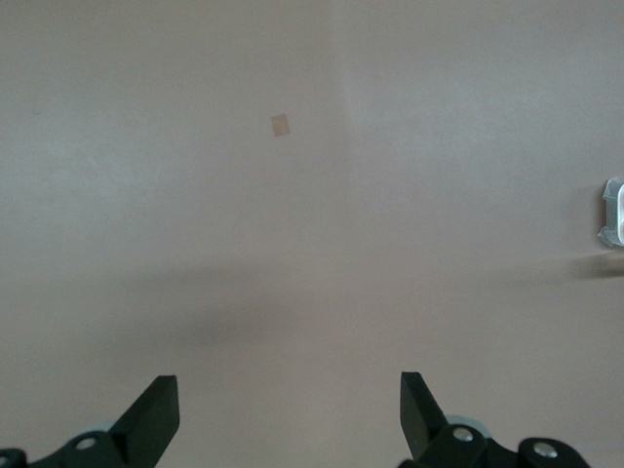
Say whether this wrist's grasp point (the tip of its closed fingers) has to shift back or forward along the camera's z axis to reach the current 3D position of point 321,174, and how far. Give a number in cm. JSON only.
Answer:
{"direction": "forward", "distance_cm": 40.6}

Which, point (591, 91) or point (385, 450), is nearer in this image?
point (591, 91)

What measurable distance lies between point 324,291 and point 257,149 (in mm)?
239

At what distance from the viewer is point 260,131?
22.21 inches

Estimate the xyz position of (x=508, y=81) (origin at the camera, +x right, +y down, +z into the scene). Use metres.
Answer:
(0.283, -0.229, 0.548)

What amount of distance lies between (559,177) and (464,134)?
15.9 centimetres

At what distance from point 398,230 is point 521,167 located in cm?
20.6

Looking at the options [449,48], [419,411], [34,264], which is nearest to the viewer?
[419,411]

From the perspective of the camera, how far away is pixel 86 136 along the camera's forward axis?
1.870 feet

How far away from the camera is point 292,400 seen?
61.6cm

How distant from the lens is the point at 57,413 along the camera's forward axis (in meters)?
0.627

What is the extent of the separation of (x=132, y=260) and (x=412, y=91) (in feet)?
1.645

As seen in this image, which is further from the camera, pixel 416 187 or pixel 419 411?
pixel 416 187

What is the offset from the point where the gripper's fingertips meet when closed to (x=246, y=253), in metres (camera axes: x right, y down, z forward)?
(-0.097, -0.039, 0.423)

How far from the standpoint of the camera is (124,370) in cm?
61.6

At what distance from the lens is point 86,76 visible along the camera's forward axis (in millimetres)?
559

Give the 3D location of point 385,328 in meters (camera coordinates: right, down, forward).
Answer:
(0.112, 0.142, 0.598)

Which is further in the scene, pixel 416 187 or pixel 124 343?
pixel 124 343

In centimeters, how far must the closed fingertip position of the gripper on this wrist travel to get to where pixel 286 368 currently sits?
47.0

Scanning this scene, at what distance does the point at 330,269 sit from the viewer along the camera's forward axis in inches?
23.16

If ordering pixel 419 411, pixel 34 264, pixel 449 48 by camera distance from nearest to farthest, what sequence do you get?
pixel 419 411
pixel 449 48
pixel 34 264

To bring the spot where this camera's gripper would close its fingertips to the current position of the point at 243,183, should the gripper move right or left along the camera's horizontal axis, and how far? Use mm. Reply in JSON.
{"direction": "left", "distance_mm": 99}

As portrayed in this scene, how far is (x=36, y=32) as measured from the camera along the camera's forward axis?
55.3cm

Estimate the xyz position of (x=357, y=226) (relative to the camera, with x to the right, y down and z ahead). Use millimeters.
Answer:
(65, -18, 579)

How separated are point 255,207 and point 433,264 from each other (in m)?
0.287

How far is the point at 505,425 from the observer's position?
61.4cm

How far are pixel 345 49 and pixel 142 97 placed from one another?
309 mm
